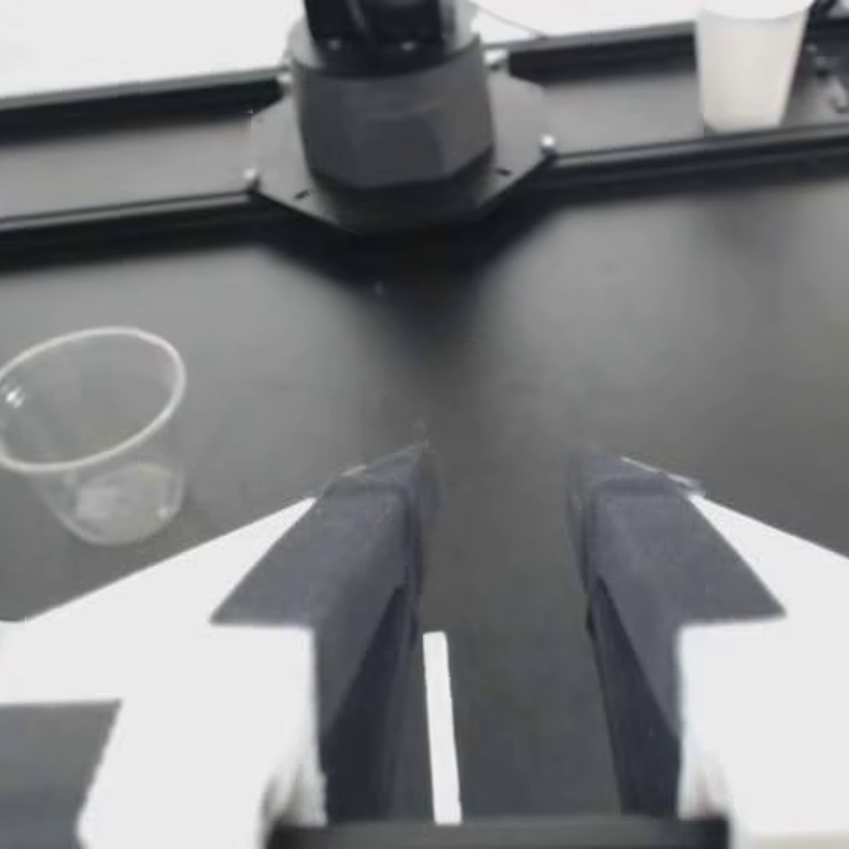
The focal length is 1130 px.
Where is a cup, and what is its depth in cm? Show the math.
Pixel: (82, 435)
Edge pixels: (75, 534), (78, 331)
Apparent size = √((78 − 75)² + (534 − 331)²) = 203 px
True size ≈ 9.5 cm
Depth = focal length × true size ÷ apparent size = 1130 × 9.5 ÷ 203 = 52.9 cm
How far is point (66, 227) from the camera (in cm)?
68.3
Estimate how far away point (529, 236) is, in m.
0.67
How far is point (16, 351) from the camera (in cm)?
62.2
